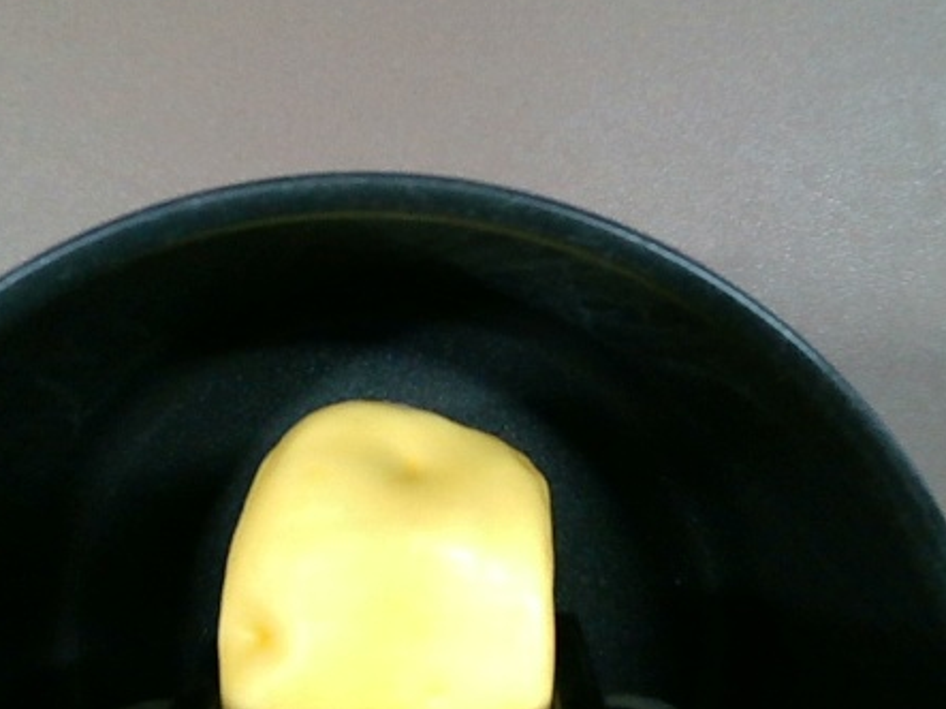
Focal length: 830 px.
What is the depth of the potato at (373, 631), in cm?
12.4
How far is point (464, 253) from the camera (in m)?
0.126
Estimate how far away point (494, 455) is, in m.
0.137
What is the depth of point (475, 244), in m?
0.117
